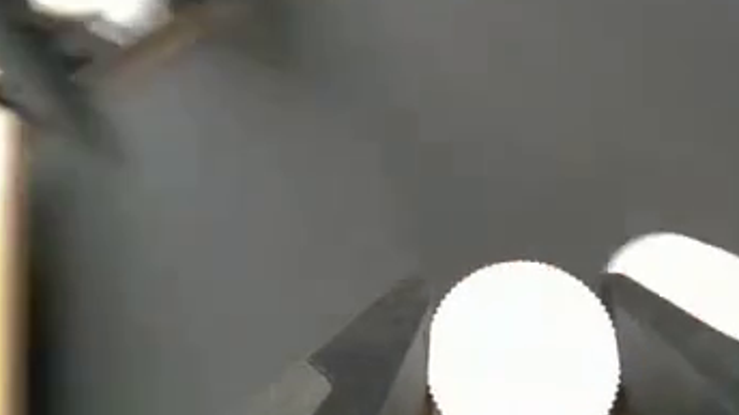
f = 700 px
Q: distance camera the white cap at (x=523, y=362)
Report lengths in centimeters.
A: 8.7 centimeters
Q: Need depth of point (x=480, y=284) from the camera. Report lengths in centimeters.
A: 9.2 centimeters
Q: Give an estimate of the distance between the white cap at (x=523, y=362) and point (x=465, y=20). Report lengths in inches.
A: 14.5 inches
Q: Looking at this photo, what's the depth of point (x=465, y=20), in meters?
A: 0.426 meters
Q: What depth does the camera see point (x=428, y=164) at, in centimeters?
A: 39.4 centimeters
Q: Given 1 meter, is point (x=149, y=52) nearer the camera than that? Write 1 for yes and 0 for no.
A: 1
